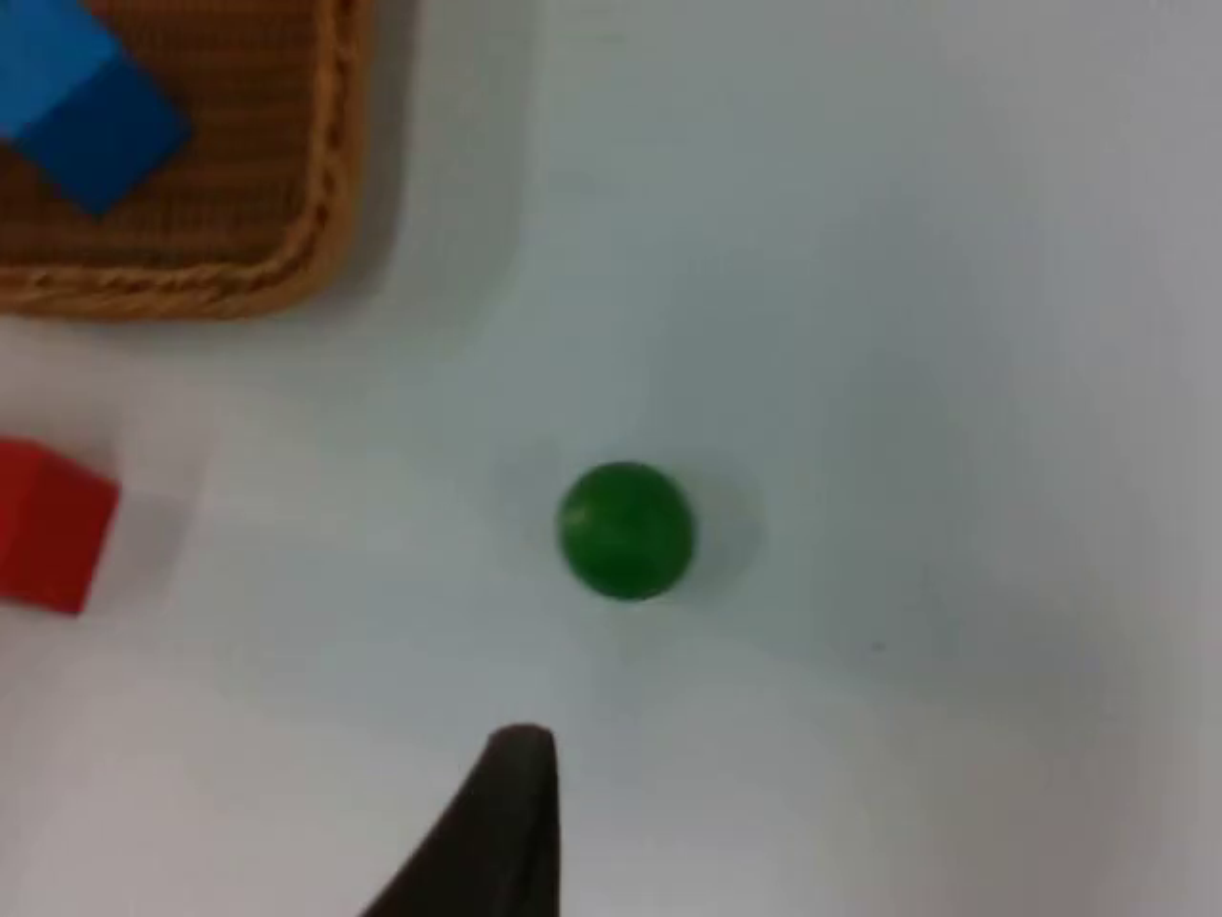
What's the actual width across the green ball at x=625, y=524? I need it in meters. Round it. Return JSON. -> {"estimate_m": 0.04}
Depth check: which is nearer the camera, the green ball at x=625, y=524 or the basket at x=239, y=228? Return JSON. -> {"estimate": "green ball"}
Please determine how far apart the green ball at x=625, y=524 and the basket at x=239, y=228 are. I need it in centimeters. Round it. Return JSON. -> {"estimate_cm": 19}
